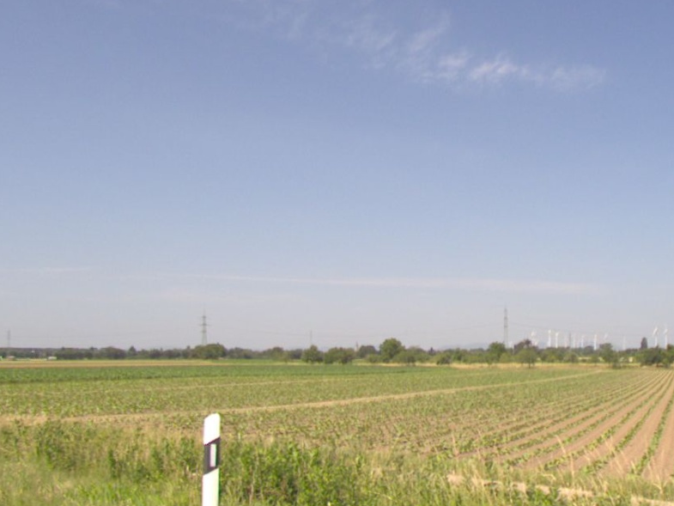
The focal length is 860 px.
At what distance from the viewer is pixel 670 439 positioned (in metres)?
27.5

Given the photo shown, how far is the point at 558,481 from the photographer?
13.3 metres

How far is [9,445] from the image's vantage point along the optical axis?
41.5 feet

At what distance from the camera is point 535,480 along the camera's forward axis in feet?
44.8

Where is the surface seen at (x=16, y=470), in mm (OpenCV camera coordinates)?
(-4209, 2828, 11643)

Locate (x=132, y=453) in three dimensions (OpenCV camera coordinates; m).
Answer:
(-2.64, 2.57, 11.39)

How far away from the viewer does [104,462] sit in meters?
10.6

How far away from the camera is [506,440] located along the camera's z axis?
25456 millimetres

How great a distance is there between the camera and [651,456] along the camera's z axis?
2056 cm

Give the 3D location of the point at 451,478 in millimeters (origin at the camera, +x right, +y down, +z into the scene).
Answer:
(2026, 3845, 14639)

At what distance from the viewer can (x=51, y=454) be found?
11146 mm

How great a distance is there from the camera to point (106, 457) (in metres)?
11.1

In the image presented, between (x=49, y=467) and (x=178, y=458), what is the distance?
2245mm
